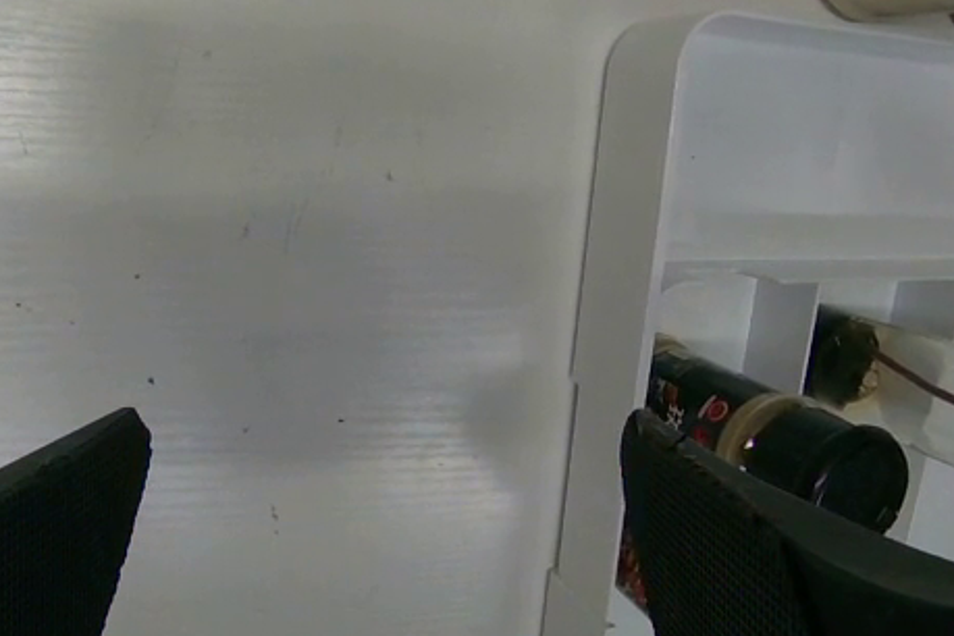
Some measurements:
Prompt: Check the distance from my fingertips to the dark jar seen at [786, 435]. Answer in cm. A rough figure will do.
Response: 15

